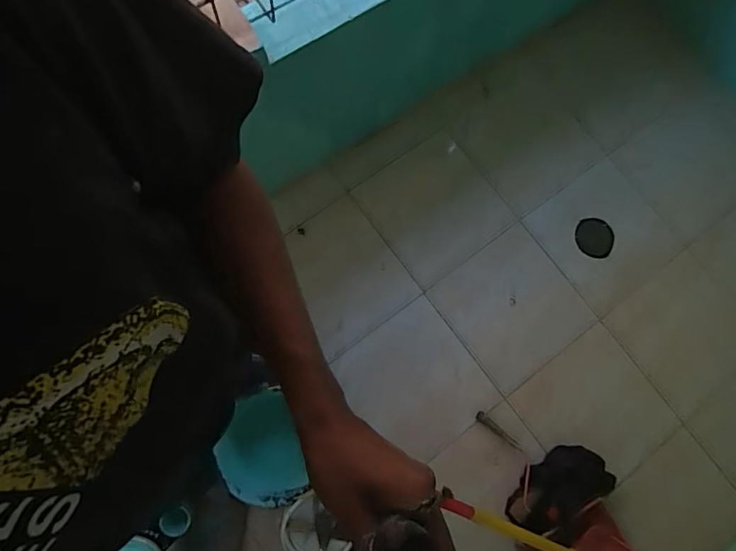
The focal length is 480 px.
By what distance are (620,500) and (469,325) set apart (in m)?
0.632

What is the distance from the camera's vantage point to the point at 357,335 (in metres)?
1.471

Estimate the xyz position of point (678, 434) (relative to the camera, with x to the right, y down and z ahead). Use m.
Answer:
(0.927, 0.476, 1.432)

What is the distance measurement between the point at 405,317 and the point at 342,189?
448 millimetres

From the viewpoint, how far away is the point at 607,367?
148.4 centimetres

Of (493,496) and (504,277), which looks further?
(504,277)

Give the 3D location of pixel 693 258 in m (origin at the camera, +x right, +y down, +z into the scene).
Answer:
(1.055, -0.056, 1.552)

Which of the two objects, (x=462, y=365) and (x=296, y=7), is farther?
(x=462, y=365)

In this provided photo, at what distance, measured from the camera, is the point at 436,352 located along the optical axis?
1.464 m

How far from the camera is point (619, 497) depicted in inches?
53.08

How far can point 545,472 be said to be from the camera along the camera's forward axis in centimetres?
136.1

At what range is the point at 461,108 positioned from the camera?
1.642 m

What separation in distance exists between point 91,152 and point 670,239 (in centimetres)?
170.2

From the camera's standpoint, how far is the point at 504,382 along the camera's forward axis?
4.719 ft

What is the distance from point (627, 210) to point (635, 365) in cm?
49.8

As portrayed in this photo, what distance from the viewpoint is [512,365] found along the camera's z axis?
1454mm

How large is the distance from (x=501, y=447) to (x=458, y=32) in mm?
1199

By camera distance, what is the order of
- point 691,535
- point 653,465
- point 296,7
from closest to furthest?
point 296,7
point 691,535
point 653,465

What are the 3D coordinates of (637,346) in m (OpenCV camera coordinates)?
(0.847, 0.224, 1.504)

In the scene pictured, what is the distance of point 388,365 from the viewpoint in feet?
4.769

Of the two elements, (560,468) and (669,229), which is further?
(669,229)

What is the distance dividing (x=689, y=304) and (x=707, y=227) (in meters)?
0.261

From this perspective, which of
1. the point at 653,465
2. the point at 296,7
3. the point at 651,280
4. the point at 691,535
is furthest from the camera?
the point at 651,280
